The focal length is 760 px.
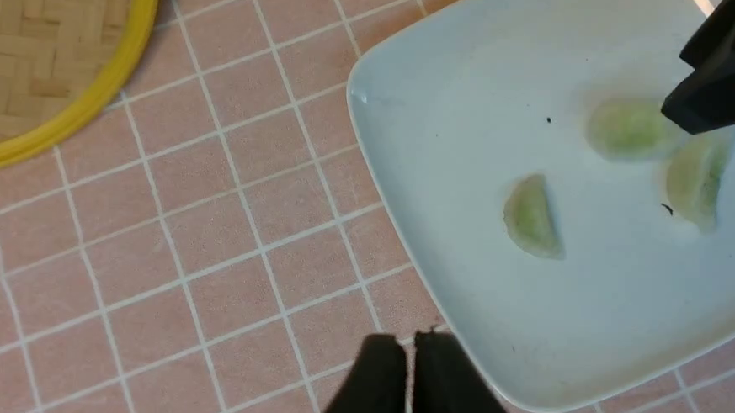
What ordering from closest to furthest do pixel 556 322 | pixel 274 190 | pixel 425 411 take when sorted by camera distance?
pixel 425 411
pixel 556 322
pixel 274 190

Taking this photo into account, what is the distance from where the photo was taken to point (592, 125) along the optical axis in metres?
0.438

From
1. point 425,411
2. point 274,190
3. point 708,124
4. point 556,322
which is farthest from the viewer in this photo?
point 274,190

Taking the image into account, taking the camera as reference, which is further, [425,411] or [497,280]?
[497,280]

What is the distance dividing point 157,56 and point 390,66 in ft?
0.480

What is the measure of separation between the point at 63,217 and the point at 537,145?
0.280 meters

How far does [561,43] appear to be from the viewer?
450mm

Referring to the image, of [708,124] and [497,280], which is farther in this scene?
[497,280]

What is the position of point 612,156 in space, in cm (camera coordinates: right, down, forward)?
(14.1, -2.9, 43.3)

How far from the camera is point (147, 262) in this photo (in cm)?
44.3

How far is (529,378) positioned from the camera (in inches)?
16.05

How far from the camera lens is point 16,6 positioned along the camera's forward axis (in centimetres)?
47.0

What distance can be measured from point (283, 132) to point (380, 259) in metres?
0.097

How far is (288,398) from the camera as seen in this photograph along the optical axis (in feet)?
1.381

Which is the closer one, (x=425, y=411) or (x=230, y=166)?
(x=425, y=411)

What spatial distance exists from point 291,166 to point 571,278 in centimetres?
17.3

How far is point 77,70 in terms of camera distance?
46.4 cm

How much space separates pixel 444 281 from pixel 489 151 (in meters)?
0.081

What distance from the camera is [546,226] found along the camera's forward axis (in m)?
0.424

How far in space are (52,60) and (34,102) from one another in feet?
0.091

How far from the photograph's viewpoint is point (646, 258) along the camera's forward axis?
0.419 metres

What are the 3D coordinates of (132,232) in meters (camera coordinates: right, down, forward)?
(-0.136, 0.015, 0.448)

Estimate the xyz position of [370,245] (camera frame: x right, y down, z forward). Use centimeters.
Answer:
(0.2, 2.2, 43.7)
